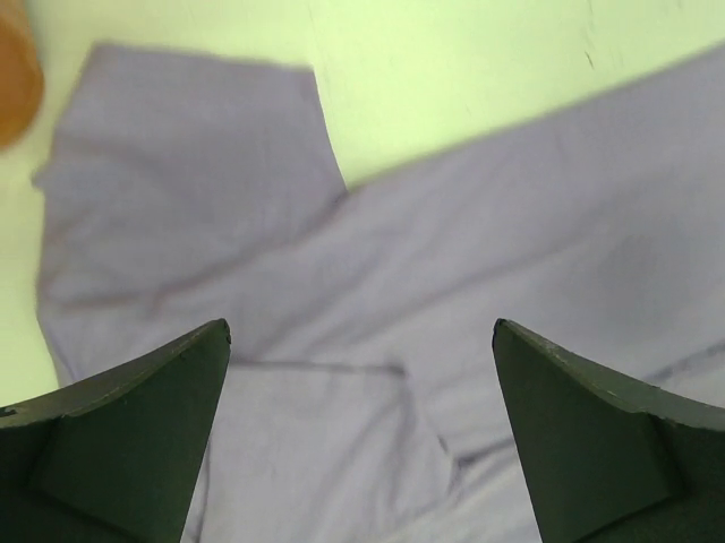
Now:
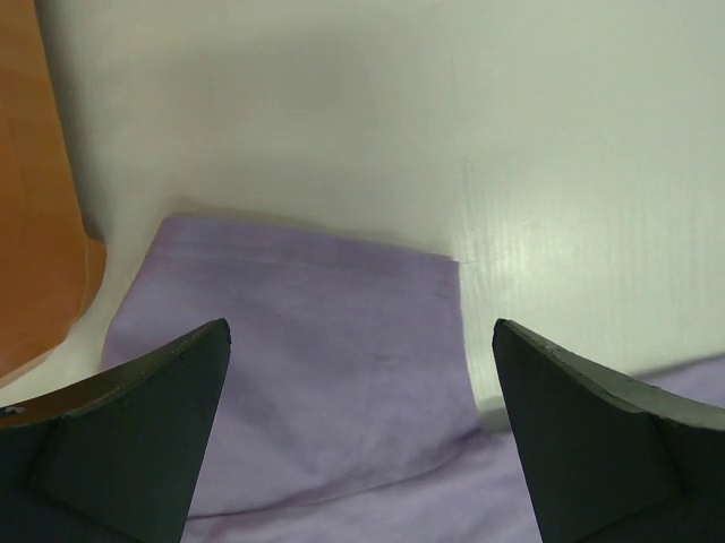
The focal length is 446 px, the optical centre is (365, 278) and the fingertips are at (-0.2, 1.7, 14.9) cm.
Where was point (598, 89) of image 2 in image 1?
out of view
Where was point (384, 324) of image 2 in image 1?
[268, 119]
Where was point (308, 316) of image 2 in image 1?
[212, 117]
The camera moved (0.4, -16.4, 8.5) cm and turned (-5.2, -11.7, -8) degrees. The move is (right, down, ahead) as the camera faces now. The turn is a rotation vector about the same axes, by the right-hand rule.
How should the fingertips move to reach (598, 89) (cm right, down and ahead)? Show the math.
Match in image 1: out of view, so can't triangulate
Estimated depth ≈ 19.8 cm
Right of the camera ≈ 10.5 cm
Down from the camera ≈ -8.5 cm
From the fingertips = (right, down, depth) − fingertips = (10.5, -8.5, 19.8) − (-0.2, 1.7, 14.9) = (10.7, -10.2, 4.9) cm
Between the fingers? no
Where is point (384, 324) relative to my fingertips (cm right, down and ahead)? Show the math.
Match in image 1: (268, 119)
Lens distortion: small
With the camera's turn undone = (268, 119) rotated by (5.2, 11.7, 8) degrees = (385, 69)
Disparity in y = 69 − 324 = -255 px
Pixels from centre = 69 − 278 = -209 px
Depth = (focal length × move down − pixels from centre × move ahead) / disparity = (446 × (-16.4) − (-209) × 8.5) / (-255) = (-7314.4 − (-1776.5)) / (-255) = -5537.9 / (-255) = 21.7 cm
Right of the camera = (x − centre x) × depth / focal length = (384 − 365) × 21.7 / 446 = 0.9 cm
Down from the camera = (y − centre y) × depth / focal length = (324 − 278) × 21.7 / 446 = 2.2 cm
From the fingertips = (right, down, depth) − fingertips = (0.9, 2.2, 21.7) − (-0.2, 1.7, 14.9) = (1.1, 0.5, 6.8) cm
Between the fingers? no
